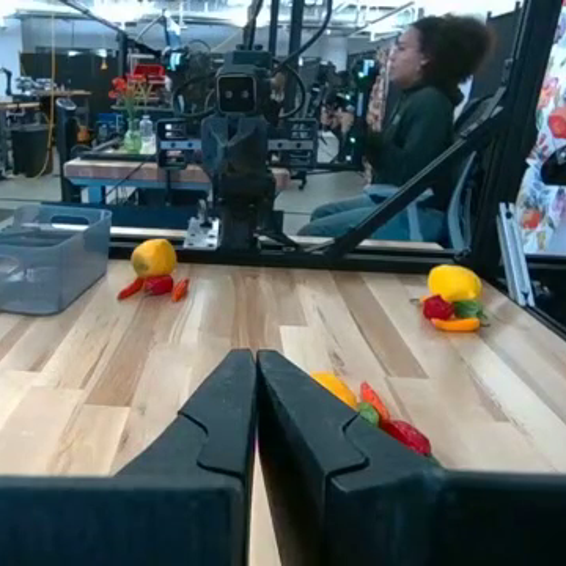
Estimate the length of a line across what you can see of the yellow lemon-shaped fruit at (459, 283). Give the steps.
Real size: about 6.0 cm
Opposite edges: (428, 283), (480, 283)
Size in pixels = 480 - 428 = 52 px
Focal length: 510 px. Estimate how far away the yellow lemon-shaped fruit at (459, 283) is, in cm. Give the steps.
Depth = focal length * real size / size in pixels = 510 * 6.0 / 52 = 58.8 cm
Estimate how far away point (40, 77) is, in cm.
483.9
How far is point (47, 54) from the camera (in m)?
4.766
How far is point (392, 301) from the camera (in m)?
0.652
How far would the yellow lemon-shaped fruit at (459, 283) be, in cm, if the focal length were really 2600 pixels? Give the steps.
Depth = focal length * real size / size in pixels = 2600 * 6.0 / 52 = 300.0 cm
